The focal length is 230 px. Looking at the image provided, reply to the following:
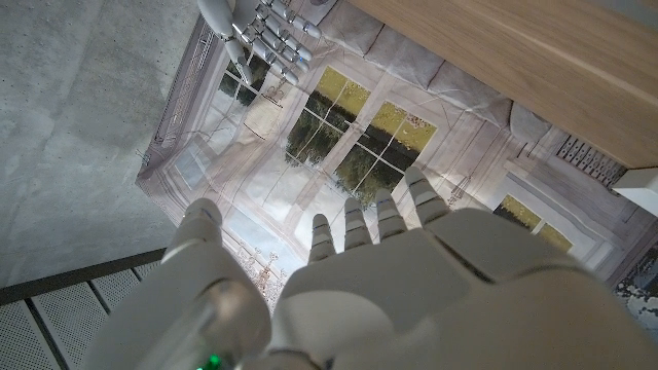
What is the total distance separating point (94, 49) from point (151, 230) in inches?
38.20

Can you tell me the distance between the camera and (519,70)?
0.433 meters

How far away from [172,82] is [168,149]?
290 mm

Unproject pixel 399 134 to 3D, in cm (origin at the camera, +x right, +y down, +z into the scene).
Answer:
(18.6, -13.0, 56.6)

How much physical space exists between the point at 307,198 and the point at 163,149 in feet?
2.301

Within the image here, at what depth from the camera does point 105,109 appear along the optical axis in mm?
854

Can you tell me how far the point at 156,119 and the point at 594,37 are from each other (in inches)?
52.24

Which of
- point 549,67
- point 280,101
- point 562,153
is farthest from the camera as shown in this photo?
point 280,101

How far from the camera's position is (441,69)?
1.826 ft

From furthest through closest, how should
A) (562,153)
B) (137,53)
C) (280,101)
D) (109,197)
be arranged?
(109,197), (137,53), (280,101), (562,153)

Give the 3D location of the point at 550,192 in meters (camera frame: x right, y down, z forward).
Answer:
(0.474, 0.003, 0.479)

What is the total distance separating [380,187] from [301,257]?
267 mm

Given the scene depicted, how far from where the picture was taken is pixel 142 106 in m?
0.947

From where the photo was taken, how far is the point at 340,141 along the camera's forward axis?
24.16 inches

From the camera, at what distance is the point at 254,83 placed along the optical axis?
76.4 centimetres

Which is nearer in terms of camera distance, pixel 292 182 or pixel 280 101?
pixel 292 182

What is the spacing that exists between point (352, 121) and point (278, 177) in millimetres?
248

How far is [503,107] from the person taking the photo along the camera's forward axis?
517mm

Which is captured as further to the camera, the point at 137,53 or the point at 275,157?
the point at 137,53

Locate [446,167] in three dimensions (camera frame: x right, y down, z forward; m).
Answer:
(0.277, -0.050, 0.517)

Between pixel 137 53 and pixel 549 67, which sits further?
pixel 137 53

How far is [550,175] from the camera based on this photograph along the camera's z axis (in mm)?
482

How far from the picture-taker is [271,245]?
65.4 cm
